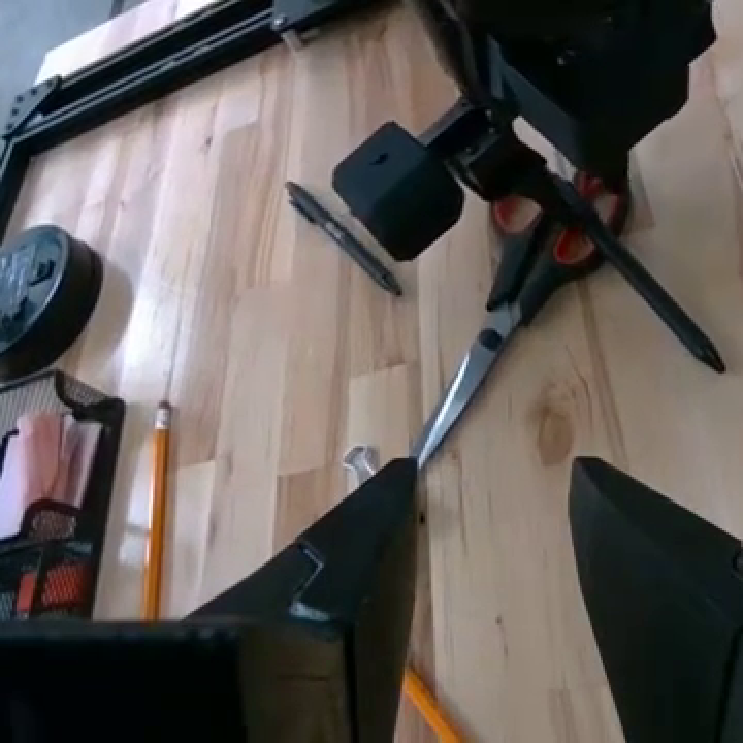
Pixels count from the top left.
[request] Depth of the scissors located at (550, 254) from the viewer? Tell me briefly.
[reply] Estimated at 34.9cm.
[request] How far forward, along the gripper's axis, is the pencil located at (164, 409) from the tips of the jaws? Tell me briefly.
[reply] 28.9cm forward.
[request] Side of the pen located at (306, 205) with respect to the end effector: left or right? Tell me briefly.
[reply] Left for the pen located at (306, 205).
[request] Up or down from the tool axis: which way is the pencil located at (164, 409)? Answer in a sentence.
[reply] Shift down.
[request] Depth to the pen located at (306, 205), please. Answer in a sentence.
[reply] I'd say 44.6cm.
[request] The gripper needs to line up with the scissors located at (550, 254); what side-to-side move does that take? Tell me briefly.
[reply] Probably 4.3cm right.
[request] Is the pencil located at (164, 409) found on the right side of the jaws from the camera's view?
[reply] Nope
